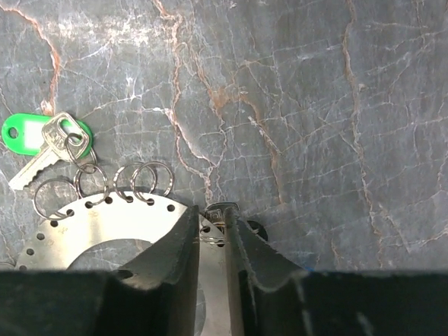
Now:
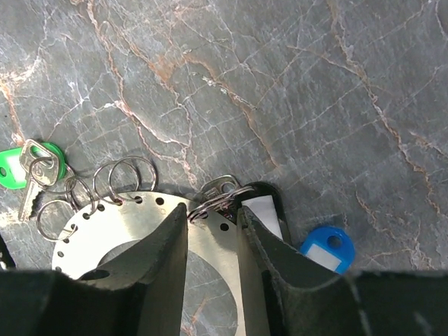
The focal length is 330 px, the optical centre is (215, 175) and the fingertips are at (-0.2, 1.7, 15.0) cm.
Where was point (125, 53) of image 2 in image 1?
[191, 73]
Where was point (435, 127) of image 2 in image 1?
[394, 205]
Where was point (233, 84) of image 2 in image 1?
[270, 130]
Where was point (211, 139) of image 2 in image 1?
[237, 166]
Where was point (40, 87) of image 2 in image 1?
[96, 70]
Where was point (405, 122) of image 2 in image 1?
[378, 196]
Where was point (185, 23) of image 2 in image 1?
[250, 72]
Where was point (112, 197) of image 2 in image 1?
[128, 192]
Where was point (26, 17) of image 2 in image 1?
[110, 9]
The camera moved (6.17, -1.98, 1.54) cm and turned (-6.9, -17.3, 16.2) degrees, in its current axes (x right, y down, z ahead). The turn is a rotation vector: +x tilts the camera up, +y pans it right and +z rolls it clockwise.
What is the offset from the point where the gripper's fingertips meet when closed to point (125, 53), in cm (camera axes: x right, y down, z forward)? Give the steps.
Match in image 1: (191, 73)
Lens distortion: small
With the camera's turn undone = (191, 73) rotated by (6.9, 17.3, -16.2) degrees = (256, 24)
Shift in x = 256 − 125 = 131 px
Pixels from centre = 256 − 215 = 41 px
Depth = (focal length × move right − pixels from centre × move ahead) ÷ shift = (330 × 6.17 − 41 × 1.54) ÷ 131 = (2036.1 − 63.14) ÷ 131 = 1972.96 ÷ 131 = 15.1 cm
Right of the camera = (x − centre x) × depth ÷ focal length = (125 − 215) × 15.1 ÷ 330 = -4.1 cm
Down from the camera = (y − centre y) × depth ÷ focal length = (53 − 175) × 15.1 ÷ 330 = -5.6 cm
Offset = (right, down, depth) − fingertips = (-4.1, -5.6, 15.1) − (-0.2, 1.7, 15.0) = (-3.9, -7.3, 0.1) cm
Between the fingers? no
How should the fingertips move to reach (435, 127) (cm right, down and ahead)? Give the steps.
Match in image 1: (394, 205)
Lens distortion: small
With the camera's turn undone = (394, 205) rotated by (6.9, 17.3, -16.2) degrees = (550, 86)
Shift in x = 550 − 435 = 115 px
Pixels from centre = 550 − 215 = 335 px
Depth = (focal length × move right − pixels from centre × move ahead) ÷ shift = (330 × 6.17 − 335 × 1.54) ÷ 115 = (2036.1 − 515.9) ÷ 115 = 1520.2 ÷ 115 = 13.2 cm
Right of the camera = (x − centre x) × depth ÷ focal length = (435 − 215) × 13.2 ÷ 330 = 8.8 cm
Down from the camera = (y − centre y) × depth ÷ focal length = (127 − 175) × 13.2 ÷ 330 = -1.9 cm
Offset = (right, down, depth) − fingertips = (8.8, -1.9, 13.2) − (-0.2, 1.7, 15.0) = (9.0, -3.6, -1.8) cm
Between the fingers? no
